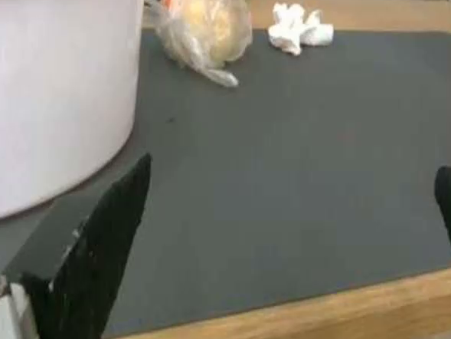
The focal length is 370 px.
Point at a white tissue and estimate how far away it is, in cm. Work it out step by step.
Pixel: (290, 32)
Edges: (274, 24), (332, 38)
Size in pixels = sqrt((332 - 274)^2 + (38 - 24)^2) = 60 px
True size ≈ 7.5 cm
Distance from the camera = focal length * true size / size in pixels = 370 * 7.5 / 60 = 46.2 cm
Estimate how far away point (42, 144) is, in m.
0.178
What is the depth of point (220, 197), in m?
0.219
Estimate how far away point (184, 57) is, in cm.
34.9
